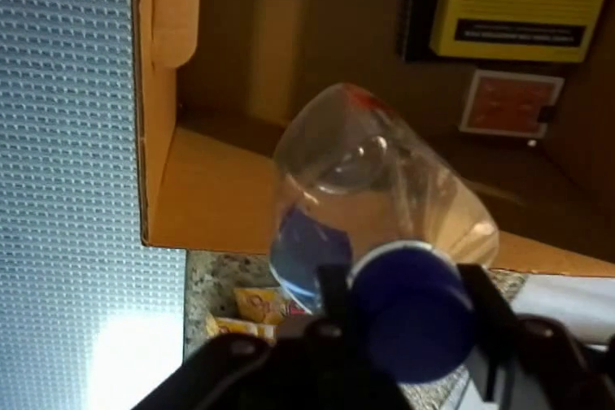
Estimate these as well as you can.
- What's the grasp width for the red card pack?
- My estimate is 8.4 centimeters.
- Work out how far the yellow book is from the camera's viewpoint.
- Around 52.9 centimeters.
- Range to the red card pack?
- 60.5 centimeters from the camera.
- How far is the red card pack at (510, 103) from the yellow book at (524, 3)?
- Roughly 10.5 centimeters in a straight line.
